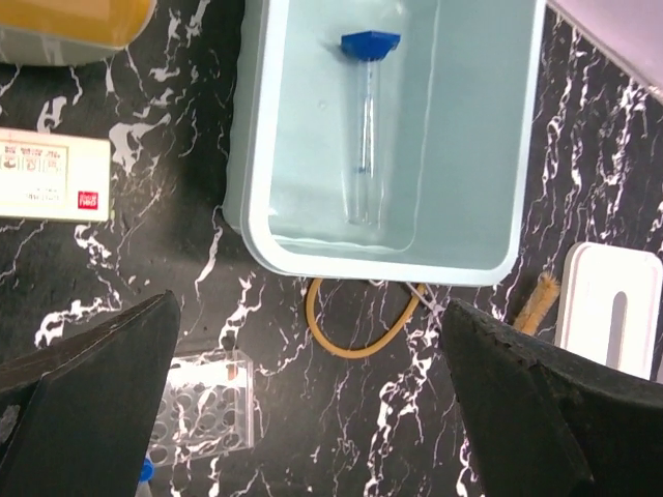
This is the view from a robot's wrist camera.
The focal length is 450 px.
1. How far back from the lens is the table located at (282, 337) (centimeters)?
about 41.2 cm
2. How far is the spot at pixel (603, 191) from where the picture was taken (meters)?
about 0.634 m
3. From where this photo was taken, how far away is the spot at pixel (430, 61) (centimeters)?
about 39.4 cm
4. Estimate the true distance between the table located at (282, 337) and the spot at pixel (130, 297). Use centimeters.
about 13.8 cm
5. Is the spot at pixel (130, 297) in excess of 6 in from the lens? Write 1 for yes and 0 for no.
1
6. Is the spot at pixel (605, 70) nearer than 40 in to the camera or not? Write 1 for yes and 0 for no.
1
